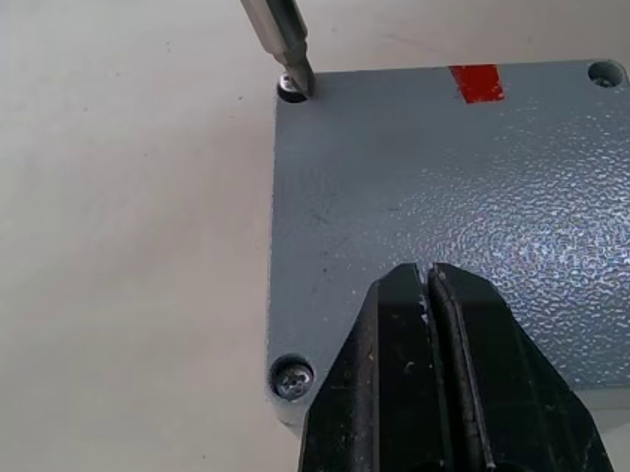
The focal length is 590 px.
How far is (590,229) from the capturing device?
0.335 feet

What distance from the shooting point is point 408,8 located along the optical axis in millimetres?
208

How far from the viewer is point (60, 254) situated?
0.562 feet

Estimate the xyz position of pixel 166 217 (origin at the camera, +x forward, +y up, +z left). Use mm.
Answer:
(174, 5, 43)

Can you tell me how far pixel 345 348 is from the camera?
77 mm

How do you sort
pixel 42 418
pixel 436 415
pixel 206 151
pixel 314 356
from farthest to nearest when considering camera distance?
pixel 206 151 → pixel 42 418 → pixel 314 356 → pixel 436 415

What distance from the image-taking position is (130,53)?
20.7cm

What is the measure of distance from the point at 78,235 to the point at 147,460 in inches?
2.67

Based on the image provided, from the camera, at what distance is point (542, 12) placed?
0.204 metres

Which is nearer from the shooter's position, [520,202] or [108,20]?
[520,202]

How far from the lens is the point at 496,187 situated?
0.108 metres

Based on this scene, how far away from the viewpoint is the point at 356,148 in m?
0.114

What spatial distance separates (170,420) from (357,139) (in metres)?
0.084

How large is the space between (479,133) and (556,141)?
0.049 ft

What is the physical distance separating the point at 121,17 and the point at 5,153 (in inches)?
2.54

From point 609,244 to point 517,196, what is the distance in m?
0.018

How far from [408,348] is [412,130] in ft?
0.186

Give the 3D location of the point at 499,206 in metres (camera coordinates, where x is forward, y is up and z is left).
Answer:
(0.106, 0.005, -0.034)

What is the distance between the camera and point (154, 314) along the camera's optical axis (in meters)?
0.160

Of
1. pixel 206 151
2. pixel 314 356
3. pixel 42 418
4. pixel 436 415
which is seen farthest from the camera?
pixel 206 151

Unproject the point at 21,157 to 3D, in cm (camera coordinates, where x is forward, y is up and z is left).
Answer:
(18.9, 2.4, 9.0)

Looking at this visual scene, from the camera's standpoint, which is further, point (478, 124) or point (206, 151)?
point (206, 151)
